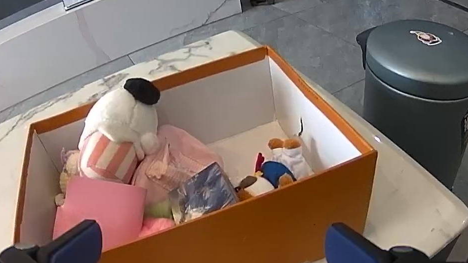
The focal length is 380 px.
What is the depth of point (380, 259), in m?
0.09
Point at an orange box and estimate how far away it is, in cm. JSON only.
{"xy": [239, 101], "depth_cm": 45.0}
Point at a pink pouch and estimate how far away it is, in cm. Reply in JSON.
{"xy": [159, 166], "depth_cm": 35.2}
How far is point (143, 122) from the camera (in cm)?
35.2
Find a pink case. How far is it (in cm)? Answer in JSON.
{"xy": [114, 205], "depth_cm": 29.8}
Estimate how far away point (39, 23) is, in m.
1.46
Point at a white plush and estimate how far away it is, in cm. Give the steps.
Pixel: (117, 114)
Endpoints: (89, 112), (157, 124)
Size in pixels = √((157 - 89)² + (124 - 112)²) = 69 px
True size ≈ 6.8 cm
Depth = focal length · true size / size in pixels = 380 · 6.8 / 69 = 37.4 cm
